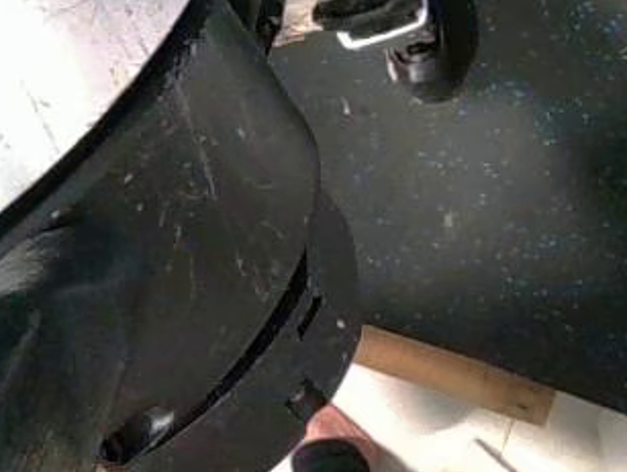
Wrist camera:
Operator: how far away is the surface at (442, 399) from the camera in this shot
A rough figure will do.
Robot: ~87 centimetres.
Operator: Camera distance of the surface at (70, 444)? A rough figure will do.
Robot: ~8 centimetres.
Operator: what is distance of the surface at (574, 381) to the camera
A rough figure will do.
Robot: ~73 centimetres.
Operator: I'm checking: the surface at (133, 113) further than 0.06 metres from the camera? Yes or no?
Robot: Yes.
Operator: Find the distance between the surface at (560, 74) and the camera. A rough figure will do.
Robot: ~67 centimetres.
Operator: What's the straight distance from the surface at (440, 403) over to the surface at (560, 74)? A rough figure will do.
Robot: ~38 centimetres.
